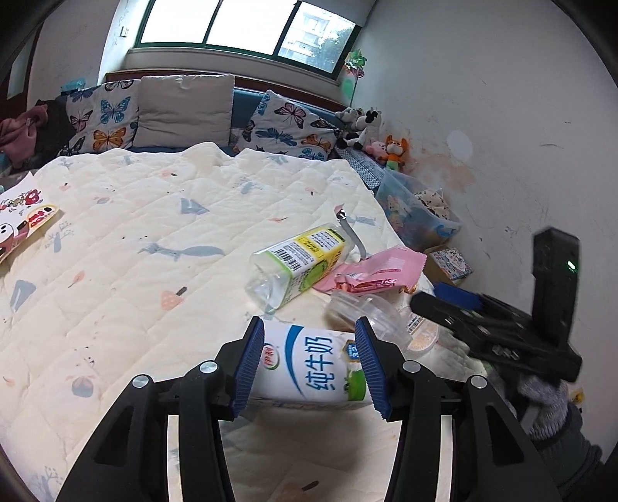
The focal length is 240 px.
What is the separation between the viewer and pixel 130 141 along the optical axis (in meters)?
0.964

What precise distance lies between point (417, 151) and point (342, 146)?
1.758 feet

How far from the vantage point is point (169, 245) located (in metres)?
0.248

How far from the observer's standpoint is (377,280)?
0.225 meters

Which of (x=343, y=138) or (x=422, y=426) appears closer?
(x=422, y=426)

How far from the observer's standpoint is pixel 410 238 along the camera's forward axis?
3.403 feet

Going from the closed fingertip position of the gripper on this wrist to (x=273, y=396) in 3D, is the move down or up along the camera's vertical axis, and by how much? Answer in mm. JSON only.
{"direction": "down", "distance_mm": 57}

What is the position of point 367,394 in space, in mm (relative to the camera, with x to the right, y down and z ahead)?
(48, 105, 165)

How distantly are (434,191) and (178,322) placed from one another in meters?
1.210

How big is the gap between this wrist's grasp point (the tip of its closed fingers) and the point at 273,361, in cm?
5.4

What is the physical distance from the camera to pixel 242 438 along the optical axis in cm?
14.3

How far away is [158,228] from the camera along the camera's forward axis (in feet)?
0.846

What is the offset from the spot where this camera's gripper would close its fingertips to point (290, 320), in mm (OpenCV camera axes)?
(-18, 25, 108)

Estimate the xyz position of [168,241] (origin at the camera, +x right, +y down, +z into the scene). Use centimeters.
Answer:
(-16.9, -2.6, 25.2)

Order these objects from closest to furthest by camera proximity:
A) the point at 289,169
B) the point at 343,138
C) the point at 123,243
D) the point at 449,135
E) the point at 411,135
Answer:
1. the point at 123,243
2. the point at 289,169
3. the point at 449,135
4. the point at 411,135
5. the point at 343,138

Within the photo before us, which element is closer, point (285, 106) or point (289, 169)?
point (289, 169)

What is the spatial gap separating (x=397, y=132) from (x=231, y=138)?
3.630 ft

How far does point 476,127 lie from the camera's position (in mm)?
868

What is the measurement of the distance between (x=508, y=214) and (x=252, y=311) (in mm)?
1171

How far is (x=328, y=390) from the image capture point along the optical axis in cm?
15.8

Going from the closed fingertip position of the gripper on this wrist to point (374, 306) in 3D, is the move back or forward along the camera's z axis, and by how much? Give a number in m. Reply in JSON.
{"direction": "forward", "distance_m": 0.086}

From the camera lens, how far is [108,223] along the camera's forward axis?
22.9 cm

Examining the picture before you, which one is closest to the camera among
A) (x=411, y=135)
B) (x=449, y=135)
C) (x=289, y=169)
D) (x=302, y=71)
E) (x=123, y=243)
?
(x=123, y=243)

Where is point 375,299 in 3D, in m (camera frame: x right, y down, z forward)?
(0.065, 0.036, 0.222)

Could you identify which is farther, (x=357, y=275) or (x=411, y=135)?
(x=411, y=135)

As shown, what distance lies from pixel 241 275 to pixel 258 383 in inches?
5.45
